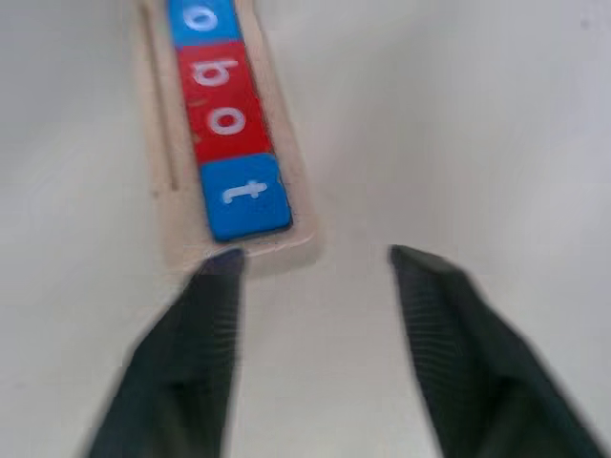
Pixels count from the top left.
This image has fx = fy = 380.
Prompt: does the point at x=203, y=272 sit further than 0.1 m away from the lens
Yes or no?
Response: no

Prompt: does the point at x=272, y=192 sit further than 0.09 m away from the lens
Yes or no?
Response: yes

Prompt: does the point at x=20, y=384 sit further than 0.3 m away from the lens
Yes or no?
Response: no

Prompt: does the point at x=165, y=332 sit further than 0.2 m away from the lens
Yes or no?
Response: no

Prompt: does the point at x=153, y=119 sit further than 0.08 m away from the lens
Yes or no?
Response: yes

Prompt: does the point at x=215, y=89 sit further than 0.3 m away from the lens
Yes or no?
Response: no

